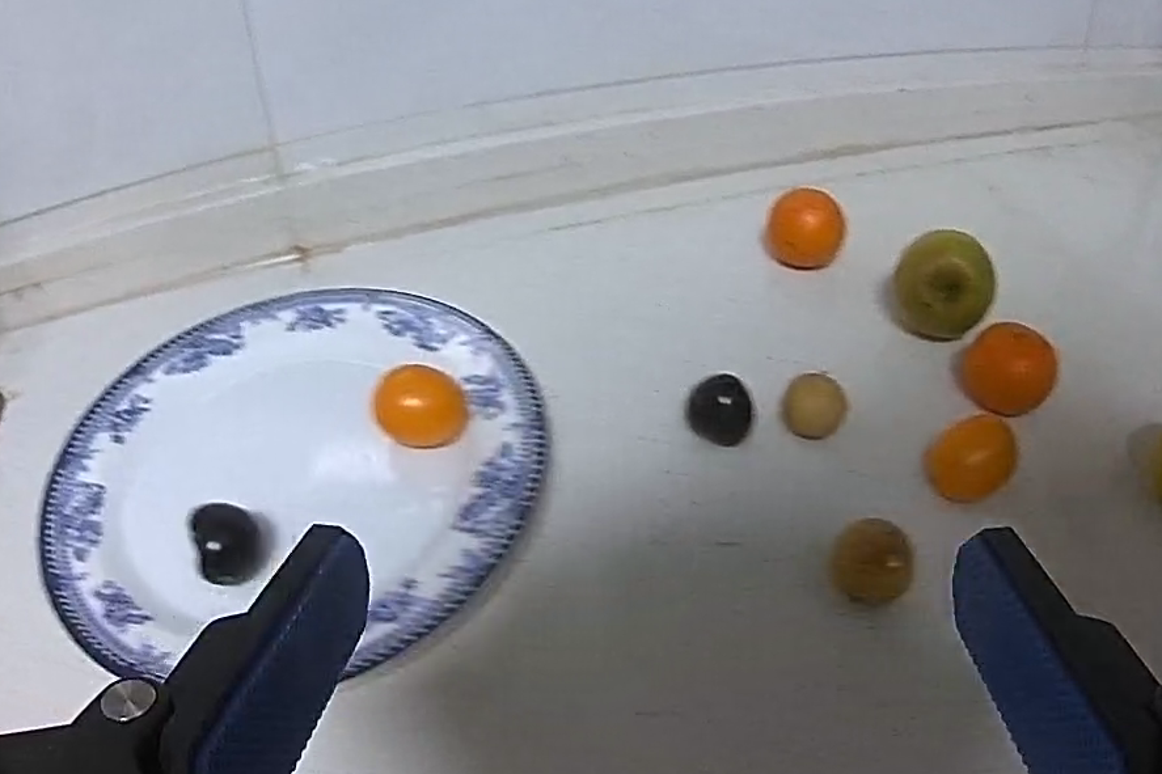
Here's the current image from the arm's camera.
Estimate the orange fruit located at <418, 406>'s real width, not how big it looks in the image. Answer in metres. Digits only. 0.04
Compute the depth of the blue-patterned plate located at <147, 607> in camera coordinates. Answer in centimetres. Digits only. 23
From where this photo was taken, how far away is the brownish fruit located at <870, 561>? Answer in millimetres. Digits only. 241
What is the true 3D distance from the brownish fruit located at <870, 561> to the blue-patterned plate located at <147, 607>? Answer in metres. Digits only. 0.25
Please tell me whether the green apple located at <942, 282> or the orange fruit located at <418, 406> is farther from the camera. green apple
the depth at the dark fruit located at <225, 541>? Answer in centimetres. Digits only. 24
